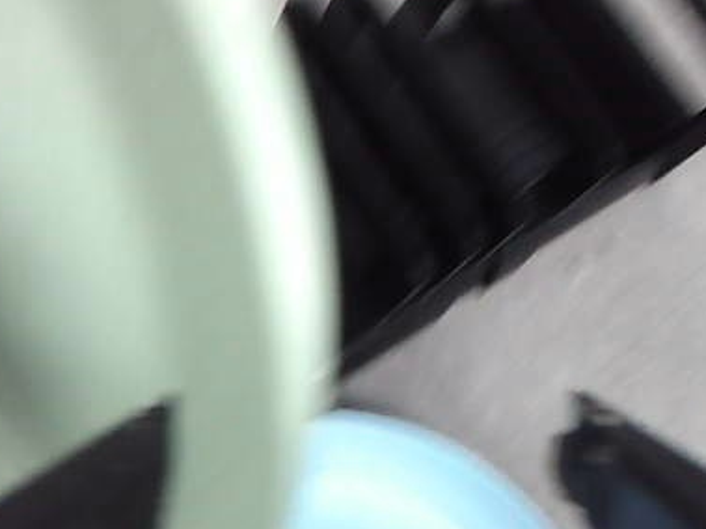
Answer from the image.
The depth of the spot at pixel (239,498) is 15.5cm.
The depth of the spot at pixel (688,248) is 41.5cm.
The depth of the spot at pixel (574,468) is 12.8cm.
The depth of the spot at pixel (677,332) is 38.9cm.
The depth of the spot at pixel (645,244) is 40.6cm.
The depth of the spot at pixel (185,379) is 17.2cm.
